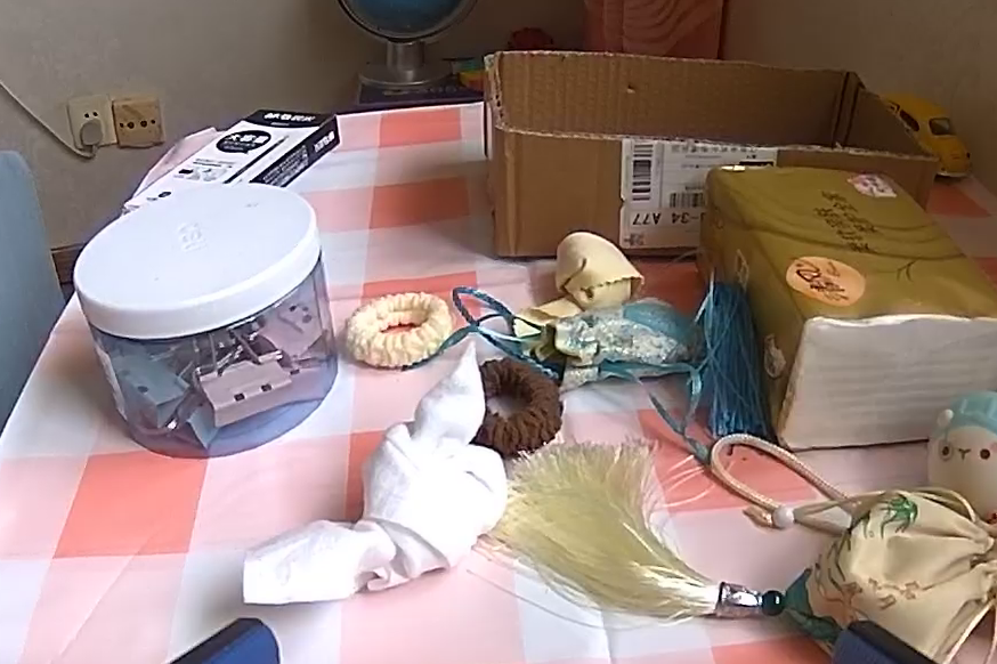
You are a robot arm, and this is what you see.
> Planning a pinch grasp: is the cream scrunchie at (398, 332) narrower than the 3 cm finger gap? Answer yes or no.
no
> How far does the cardboard box at (596, 142) sit from the cream scrunchie at (398, 332) (centimetres)? Just the number.
12.5
> Need to know the nearer one: the white cloth at (437, 491) or the cream scrunchie at (398, 332).
white cloth
